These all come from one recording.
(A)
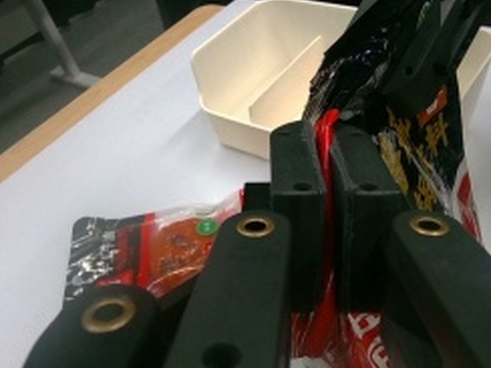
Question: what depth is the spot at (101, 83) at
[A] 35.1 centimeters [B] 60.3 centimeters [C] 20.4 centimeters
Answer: B

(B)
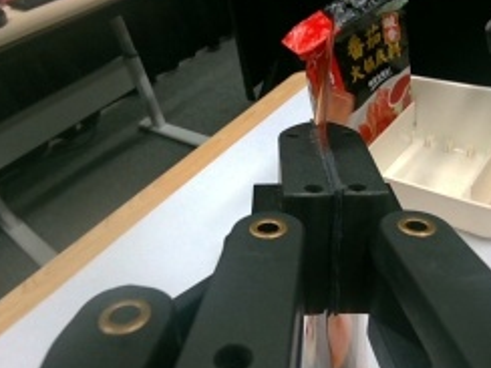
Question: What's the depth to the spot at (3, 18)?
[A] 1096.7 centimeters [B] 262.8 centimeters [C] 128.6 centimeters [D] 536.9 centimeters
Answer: C

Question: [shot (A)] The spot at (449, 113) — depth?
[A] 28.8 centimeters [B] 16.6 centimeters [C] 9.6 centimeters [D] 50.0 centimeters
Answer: B

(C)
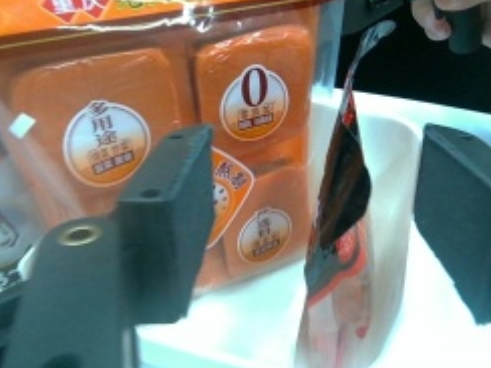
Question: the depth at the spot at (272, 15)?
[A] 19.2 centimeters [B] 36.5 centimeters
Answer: A

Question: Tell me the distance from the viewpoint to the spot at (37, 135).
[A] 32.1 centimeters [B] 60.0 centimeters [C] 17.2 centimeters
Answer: C

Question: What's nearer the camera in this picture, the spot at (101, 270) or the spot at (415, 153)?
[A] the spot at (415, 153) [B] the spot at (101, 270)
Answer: B

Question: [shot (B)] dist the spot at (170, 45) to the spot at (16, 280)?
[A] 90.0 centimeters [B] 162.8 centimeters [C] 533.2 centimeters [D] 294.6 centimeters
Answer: B

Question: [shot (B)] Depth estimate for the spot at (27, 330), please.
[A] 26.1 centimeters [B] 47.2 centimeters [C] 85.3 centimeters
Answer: B

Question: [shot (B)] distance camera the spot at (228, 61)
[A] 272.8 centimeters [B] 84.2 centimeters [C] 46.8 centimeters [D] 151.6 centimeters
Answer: A

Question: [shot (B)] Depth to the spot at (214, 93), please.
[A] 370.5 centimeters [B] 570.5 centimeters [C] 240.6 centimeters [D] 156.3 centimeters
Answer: C

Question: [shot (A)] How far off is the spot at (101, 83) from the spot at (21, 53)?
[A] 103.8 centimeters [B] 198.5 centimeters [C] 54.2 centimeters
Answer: B

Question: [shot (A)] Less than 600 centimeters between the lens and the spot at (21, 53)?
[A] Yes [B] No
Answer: A

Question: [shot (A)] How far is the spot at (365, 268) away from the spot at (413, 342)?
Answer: 1.7 centimeters

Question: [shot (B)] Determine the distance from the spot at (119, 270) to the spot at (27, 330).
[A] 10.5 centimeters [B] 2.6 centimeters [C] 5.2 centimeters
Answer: A

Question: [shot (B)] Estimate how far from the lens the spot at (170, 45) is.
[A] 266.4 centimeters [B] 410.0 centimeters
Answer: A

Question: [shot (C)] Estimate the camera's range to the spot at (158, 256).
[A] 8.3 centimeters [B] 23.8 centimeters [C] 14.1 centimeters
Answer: A

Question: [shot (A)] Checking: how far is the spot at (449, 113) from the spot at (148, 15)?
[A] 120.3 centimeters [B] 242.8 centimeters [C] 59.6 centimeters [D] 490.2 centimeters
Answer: B

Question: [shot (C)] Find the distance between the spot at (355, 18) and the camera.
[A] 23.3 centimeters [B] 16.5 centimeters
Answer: A

